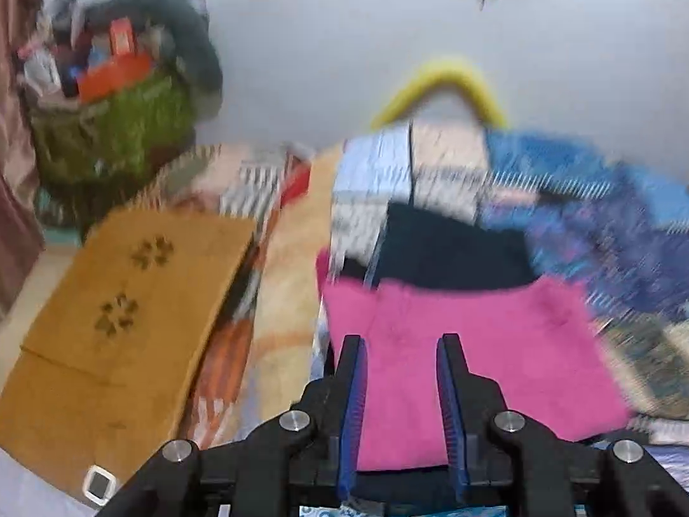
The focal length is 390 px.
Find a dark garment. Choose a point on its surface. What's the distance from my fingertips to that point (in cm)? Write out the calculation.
Where the fingertips would meet: at (402, 350), depth: about 13.1 cm
Dark garment: at (452, 253), depth: about 42.3 cm
Ahead = object depth - fingertip depth = 42.3 - 13.1 = 29.2 cm
Right of the fingertips: about 5.4 cm
Down from the fingertips: about -2.9 cm
Straight-line distance = sqrt(ahead^2 + right^2 + down^2) = sqrt(29.2^2 + 5.4^2 + (-2.9)^2) = 29.8 cm
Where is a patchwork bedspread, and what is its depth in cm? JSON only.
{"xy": [686, 284], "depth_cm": 50.2}
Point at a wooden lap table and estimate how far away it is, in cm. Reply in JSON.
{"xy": [115, 322], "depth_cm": 43.7}
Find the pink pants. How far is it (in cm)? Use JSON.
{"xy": [522, 355], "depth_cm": 32.3}
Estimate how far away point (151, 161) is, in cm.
111.2
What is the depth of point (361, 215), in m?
0.56
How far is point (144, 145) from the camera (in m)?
1.06
